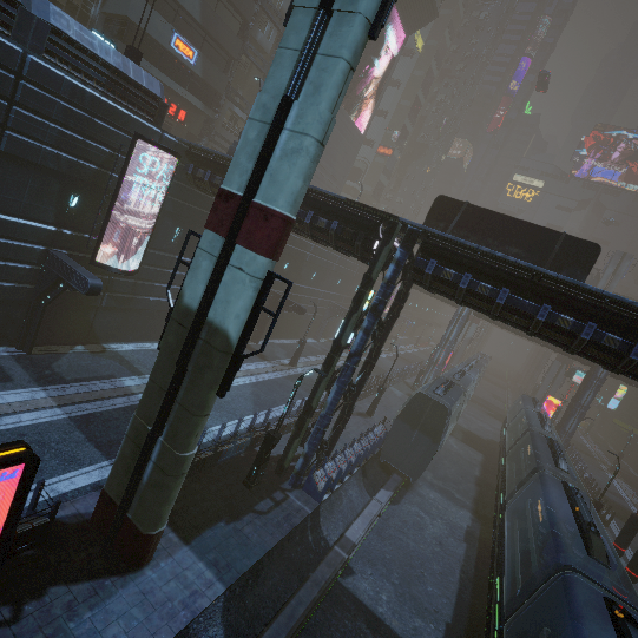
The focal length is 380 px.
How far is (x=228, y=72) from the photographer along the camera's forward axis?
103ft

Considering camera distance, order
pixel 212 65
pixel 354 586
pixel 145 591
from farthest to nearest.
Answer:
pixel 212 65 > pixel 354 586 > pixel 145 591

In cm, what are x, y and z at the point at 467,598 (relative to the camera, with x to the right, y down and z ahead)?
(634, 1189, 1658)

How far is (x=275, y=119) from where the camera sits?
8.51 m

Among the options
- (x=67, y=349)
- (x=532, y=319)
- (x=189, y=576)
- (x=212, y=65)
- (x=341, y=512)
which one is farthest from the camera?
(x=212, y=65)

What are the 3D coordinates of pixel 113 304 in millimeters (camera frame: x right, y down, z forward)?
(-11280, -812, 20628)

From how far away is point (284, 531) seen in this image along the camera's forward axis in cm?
1405

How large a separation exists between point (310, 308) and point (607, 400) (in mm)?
70305

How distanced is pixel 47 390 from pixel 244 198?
511 inches

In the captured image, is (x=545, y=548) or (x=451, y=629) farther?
(x=451, y=629)

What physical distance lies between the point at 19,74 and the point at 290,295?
24.8 m

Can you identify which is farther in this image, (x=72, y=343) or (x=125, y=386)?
(x=72, y=343)

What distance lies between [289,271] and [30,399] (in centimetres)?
2239

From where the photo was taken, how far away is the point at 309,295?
38.9 meters

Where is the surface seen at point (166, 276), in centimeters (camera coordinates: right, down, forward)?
(-922, -261, 2269)

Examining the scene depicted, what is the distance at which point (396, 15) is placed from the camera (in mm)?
53749

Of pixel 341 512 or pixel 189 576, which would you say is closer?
pixel 189 576

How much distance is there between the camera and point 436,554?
18461 millimetres

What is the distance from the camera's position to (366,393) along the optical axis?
31.8m

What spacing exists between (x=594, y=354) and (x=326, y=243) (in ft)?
35.5

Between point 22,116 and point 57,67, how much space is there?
94.4 inches

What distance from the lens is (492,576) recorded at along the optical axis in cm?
1567

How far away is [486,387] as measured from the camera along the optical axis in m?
72.7
